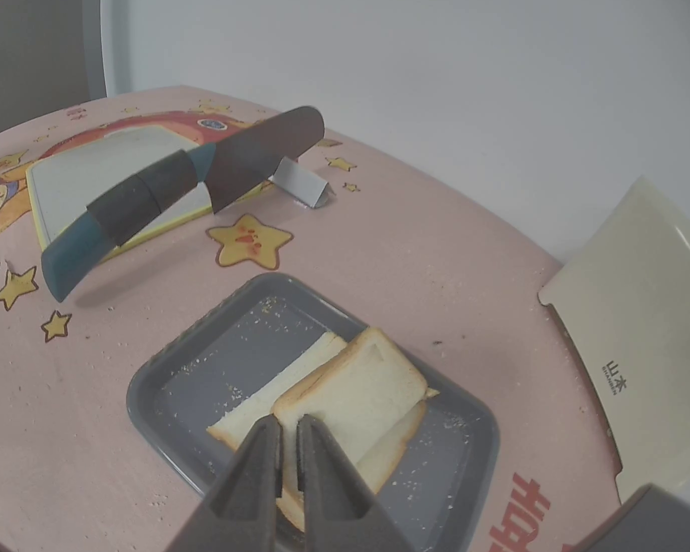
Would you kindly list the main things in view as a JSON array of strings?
["bread slices", "grey tray", "knife", "white board with a yellow edge", "cream appliance", "pink table covering with stars", "gripper"]
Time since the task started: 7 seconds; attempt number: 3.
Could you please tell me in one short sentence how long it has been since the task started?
It has been 7 seconds since the task started.
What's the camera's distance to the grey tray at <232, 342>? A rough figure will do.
12 centimetres
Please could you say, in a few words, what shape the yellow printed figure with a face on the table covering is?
A five-pointed star
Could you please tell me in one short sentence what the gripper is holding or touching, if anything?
The gripper's jaws are at the edge of a slice of bread.
